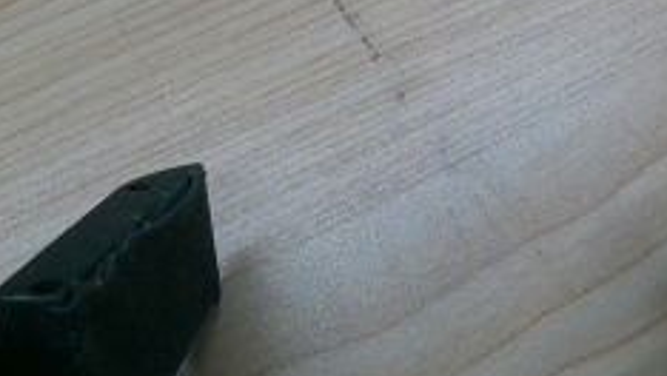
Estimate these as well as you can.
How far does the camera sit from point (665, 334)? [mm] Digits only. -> 91
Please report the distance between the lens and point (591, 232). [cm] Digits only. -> 10.0
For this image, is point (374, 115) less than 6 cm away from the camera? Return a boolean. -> false
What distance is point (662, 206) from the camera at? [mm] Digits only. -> 101
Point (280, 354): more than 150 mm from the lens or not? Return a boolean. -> false
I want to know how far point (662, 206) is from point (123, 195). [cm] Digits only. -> 8.6
